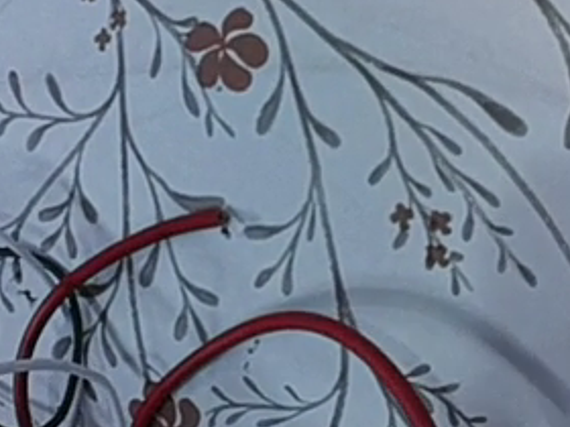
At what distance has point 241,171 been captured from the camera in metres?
0.12

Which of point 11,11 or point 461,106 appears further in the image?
point 11,11

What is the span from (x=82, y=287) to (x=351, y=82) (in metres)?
0.07

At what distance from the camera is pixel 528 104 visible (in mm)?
105

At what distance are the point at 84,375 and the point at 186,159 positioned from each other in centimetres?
5.2

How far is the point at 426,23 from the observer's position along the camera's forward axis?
0.358 feet

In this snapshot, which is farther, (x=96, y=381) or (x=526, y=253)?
(x=96, y=381)

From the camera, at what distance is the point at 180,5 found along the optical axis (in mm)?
125

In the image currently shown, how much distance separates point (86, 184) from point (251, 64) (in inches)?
1.70

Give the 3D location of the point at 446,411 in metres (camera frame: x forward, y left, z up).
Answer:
(0.116, -0.028, -0.035)

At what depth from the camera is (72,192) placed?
13.9 centimetres

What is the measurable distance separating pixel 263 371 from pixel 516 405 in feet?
0.15

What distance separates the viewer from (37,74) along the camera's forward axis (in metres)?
0.14

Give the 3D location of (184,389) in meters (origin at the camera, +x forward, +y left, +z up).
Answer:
(0.135, 0.021, -0.035)

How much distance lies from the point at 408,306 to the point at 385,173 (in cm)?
2.3

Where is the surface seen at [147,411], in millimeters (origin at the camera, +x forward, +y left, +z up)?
(137, 29, -40)

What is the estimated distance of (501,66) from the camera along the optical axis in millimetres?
105

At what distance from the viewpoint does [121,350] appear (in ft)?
0.46

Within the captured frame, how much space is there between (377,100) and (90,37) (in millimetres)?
61

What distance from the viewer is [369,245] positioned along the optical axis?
0.12m
